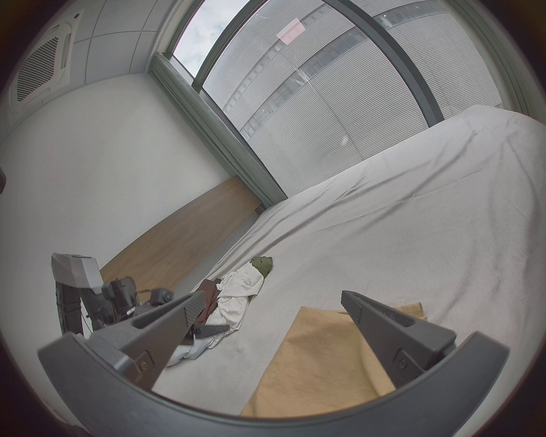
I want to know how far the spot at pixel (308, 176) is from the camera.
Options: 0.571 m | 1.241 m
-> 1.241 m
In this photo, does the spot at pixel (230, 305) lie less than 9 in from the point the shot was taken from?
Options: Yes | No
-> No
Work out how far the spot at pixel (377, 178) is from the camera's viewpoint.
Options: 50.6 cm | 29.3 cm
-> 50.6 cm
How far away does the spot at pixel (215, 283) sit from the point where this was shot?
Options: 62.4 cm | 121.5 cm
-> 62.4 cm
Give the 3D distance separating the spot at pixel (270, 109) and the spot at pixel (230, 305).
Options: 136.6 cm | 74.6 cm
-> 136.6 cm
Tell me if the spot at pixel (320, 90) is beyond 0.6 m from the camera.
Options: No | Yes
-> Yes
